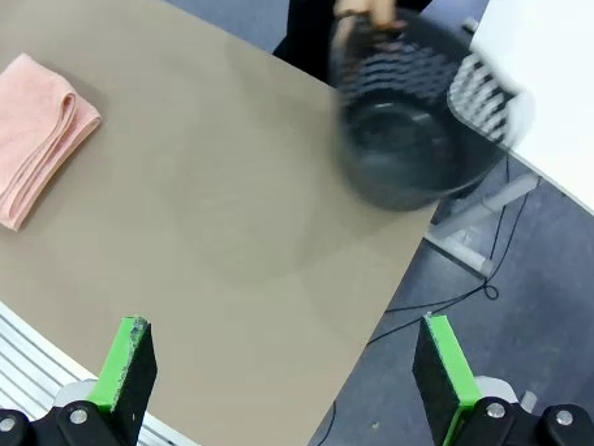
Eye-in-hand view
Looking through the camera, point (223,364) is about 66.6 centimeters away.
The nearer to the camera, of point (539,372) and point (261,359), is point (261,359).
Seen from the camera, point (229,341) lies at a depth of 67.5 centimeters.
In the real scene, point (223,364) and point (261,359) are separated by 5.6 centimeters, point to point.
From the lens, point (237,178) is about 73.3 centimeters away.
The distance from point (229,341) to point (137,112) is 40.0 centimeters.
The camera is separated from point (404,234) by 74.3 centimeters.
